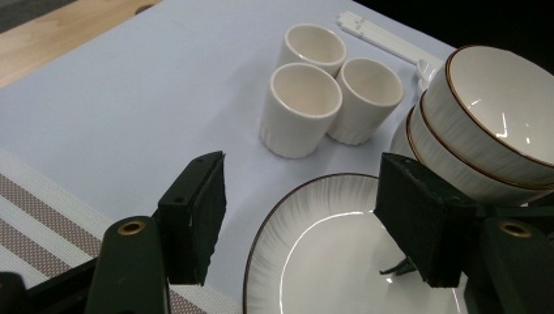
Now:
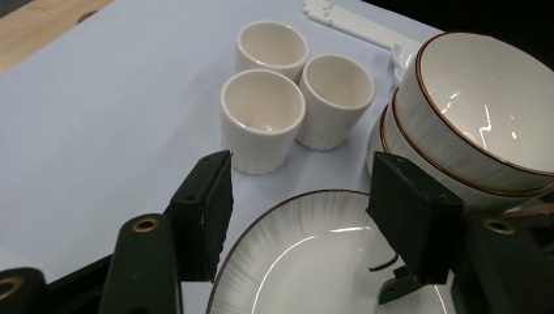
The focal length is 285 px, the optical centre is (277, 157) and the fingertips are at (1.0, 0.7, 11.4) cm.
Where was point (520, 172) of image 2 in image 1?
[538, 164]
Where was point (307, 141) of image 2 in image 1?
[336, 135]
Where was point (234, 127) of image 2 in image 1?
[279, 108]
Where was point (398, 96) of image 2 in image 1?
[426, 97]
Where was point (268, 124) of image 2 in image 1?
[308, 110]
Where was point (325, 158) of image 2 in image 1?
[351, 152]
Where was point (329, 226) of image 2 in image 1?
[354, 206]
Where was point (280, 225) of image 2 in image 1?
[311, 199]
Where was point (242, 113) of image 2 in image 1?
[287, 98]
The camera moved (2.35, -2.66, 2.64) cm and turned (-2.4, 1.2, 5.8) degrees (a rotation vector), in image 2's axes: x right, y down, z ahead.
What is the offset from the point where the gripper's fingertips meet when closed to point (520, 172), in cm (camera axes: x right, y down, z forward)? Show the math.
Match in image 1: (538, 164)
Lens distortion: small
With the camera's turn undone = (538, 164) rotated by (2.4, -1.2, -5.8) degrees = (526, 126)
Parallax in y = 126 − 172 = -46 px
Pixels from centre = 126 − 157 = -31 px
Depth = (focal length × move down − pixels from centre × move ahead) ÷ parallax = (285 × (-2.66) − (-31) × 2.64) ÷ (-46) = (-758.1 − (-81.84)) ÷ (-46) = -676.26 ÷ (-46) = 14.7 cm
Right of the camera ≈ 12.7 cm
Down from the camera ≈ 0.8 cm
Offset = (right, down, depth) − fingertips = (12.7, 0.8, 14.7) − (1.0, 0.7, 11.4) = (11.7, 0.1, 3.3) cm
Between the fingers? no
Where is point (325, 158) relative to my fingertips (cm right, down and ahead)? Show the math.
Match in image 1: (351, 152)
Lens distortion: small
With the camera's turn undone = (351, 152) rotated by (2.4, -1.2, -5.8) degrees = (343, 133)
Parallax in y = 133 − 158 = -25 px
Pixels from centre = 133 − 157 = -24 px
Depth = (focal length × move down − pixels from centre × move ahead) ÷ parallax = (285 × (-2.66) − (-24) × 2.64) ÷ (-25) = (-758.1 − (-63.36)) ÷ (-25) = -694.74 ÷ (-25) = 27.8 cm
Right of the camera ≈ 4.8 cm
Down from the camera ≈ 0.2 cm
Offset = (right, down, depth) − fingertips = (4.8, 0.2, 27.8) − (1.0, 0.7, 11.4) = (3.8, -0.5, 16.4) cm
Between the fingers? no
